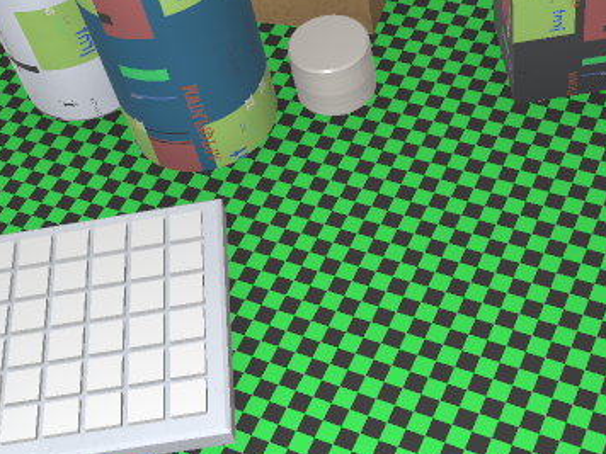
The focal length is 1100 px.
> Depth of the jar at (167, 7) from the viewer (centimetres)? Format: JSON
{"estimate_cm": 49}
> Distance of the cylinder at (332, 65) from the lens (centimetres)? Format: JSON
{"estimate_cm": 57}
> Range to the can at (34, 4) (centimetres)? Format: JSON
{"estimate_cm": 55}
